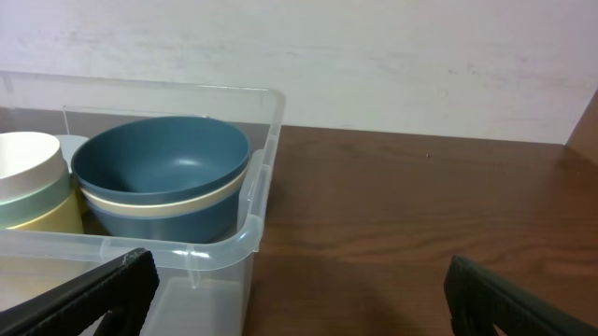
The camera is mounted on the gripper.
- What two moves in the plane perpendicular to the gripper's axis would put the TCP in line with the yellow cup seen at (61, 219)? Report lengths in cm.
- left 19.6 centimeters, down 7.3 centimeters
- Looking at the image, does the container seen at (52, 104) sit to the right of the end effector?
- no
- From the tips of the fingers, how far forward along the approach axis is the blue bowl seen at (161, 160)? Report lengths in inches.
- 10.8 inches
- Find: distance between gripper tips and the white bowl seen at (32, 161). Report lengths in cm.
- 24.0 centimeters
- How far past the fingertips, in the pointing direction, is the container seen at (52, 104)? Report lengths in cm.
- 28.2 centimeters
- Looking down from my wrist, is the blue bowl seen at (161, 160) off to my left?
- yes
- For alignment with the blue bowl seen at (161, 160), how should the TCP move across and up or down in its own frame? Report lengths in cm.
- left 17.1 centimeters, down 7.8 centimeters
